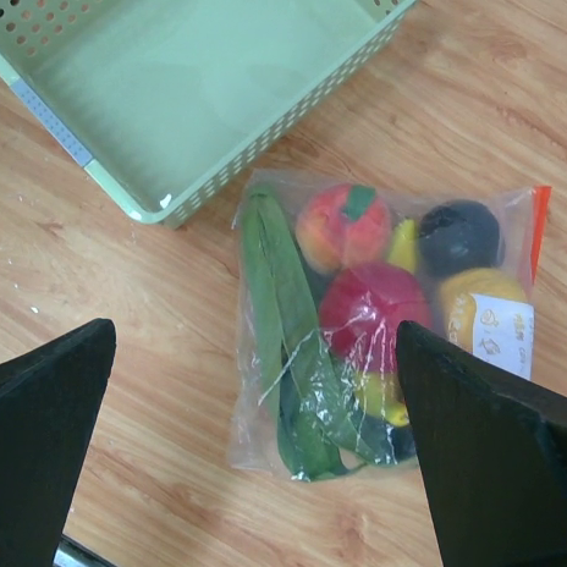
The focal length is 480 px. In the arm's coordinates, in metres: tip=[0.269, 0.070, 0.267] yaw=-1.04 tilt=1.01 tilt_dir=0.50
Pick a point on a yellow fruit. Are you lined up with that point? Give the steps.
Yellow fruit: at (379, 396)
Spot straight below the gripper: (248, 337)
Offset right in the picture ≈ 0.086 m
Offset up in the picture ≈ -0.039 m
Picture right, in the arm's axes = (cos(yaw), sin(yaw)) = (cos(-1.04), sin(-1.04)) = (0.506, -0.862)
Picture up, in the arm's axes = (-sin(yaw), cos(yaw)) = (0.862, 0.506)
Move = offset right × picture right + offset up × picture up = 0.086 × (0.506, -0.862) + (-0.039) × (0.862, 0.506) = (0.010, -0.094) m
New position = tip + move = (0.269, 0.070) + (0.010, -0.094) = (0.279, -0.024) m
Length of the move = √(0.010² + (-0.094)²) = 0.095 m
Lined up (within 0.02 m)? 0.095 ≥ 0.02, so no
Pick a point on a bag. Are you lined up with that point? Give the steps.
Bag: at (343, 260)
Spot straight below the gripper: (248, 337)
Offset right in the picture ≈ 0.068 m
Offset up in the picture ≈ 0.055 m
Picture right, in the arm's axes = (cos(yaw), sin(yaw)) = (cos(-1.04), sin(-1.04)) = (0.506, -0.862)
Picture up, in the arm's axes = (-sin(yaw), cos(yaw)) = (0.862, 0.506)
Move = offset right × picture right + offset up × picture up = 0.068 × (0.506, -0.862) + 0.055 × (0.862, 0.506) = (0.082, -0.031) m
New position = tip + move = (0.269, 0.070) + (0.082, -0.031) = (0.351, 0.039) m
Length of the move = √(0.082² + (-0.031)²) = 0.088 m
Lined up (within 0.02 m)? 0.088 ≥ 0.02, so no
